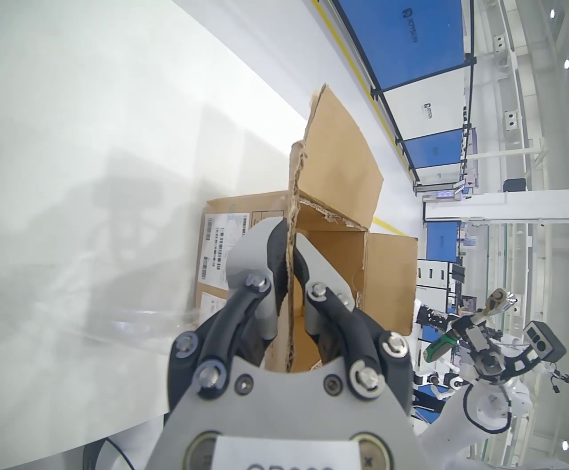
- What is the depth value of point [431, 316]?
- 2.04 m.
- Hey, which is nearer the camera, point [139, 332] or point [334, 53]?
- Point [139, 332].
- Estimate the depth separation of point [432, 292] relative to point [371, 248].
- 2.30 m.
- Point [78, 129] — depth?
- 0.21 m.
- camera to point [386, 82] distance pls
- 2.54 m.
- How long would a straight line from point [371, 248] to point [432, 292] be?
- 2.95 m.
